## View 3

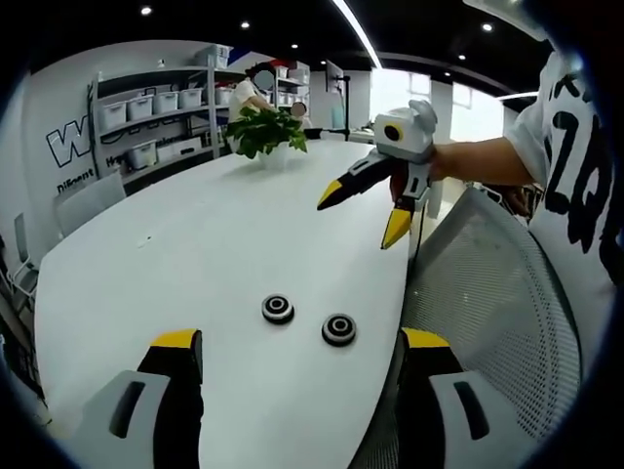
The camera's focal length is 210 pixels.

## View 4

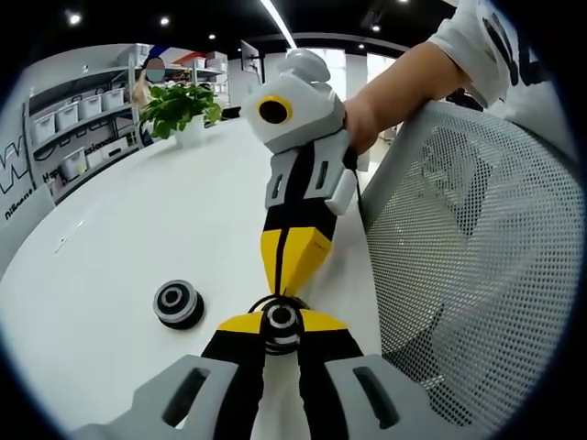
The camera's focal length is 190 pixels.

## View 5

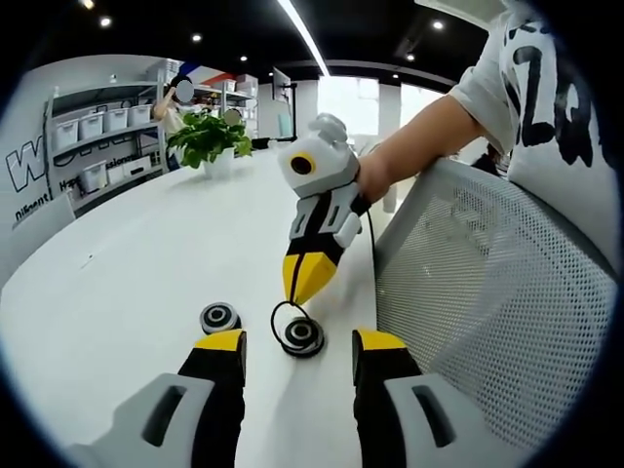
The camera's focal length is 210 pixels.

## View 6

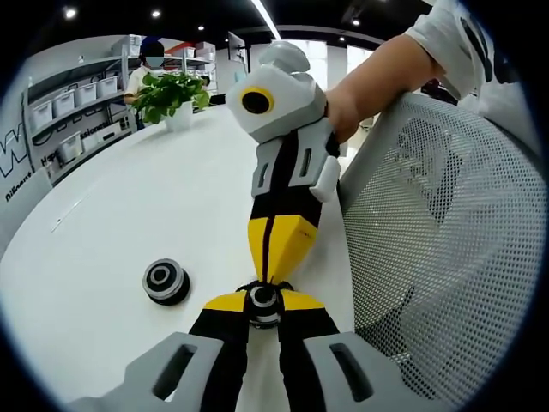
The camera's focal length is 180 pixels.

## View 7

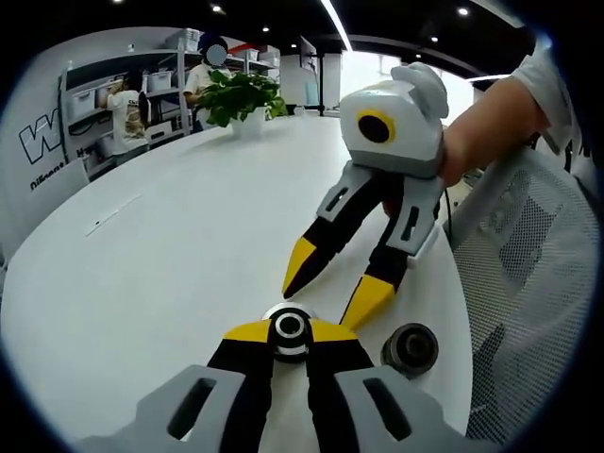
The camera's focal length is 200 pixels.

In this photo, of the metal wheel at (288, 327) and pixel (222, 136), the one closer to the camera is the metal wheel at (288, 327).
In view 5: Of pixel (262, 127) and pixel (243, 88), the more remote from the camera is pixel (262, 127).
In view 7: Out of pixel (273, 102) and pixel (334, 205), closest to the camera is pixel (334, 205).
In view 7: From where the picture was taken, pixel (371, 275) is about 0.12 m away.
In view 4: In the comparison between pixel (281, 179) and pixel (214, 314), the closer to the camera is pixel (214, 314).
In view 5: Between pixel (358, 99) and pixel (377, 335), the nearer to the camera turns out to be pixel (377, 335).
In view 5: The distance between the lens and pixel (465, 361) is 0.13 m.
